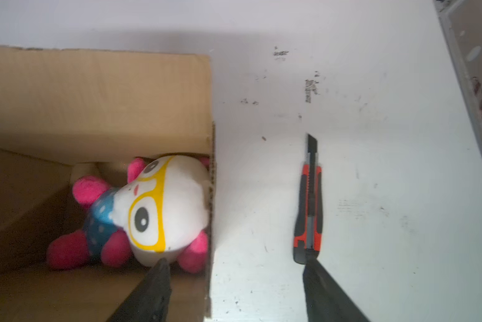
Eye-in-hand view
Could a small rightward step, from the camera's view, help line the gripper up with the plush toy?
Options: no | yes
no
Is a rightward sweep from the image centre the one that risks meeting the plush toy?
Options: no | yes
no
